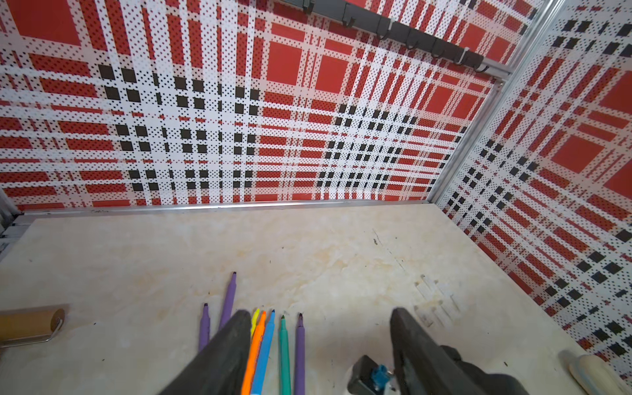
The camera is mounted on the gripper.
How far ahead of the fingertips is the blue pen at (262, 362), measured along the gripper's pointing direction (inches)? 5.1
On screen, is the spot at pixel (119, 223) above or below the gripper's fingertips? above
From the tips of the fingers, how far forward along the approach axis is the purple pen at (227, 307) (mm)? 199
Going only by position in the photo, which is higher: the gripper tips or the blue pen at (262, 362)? the gripper tips
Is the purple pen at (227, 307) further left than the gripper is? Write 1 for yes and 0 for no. 1
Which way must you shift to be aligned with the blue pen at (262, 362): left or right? left
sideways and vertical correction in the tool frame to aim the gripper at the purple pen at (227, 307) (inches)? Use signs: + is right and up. (-6.3, -9.8)
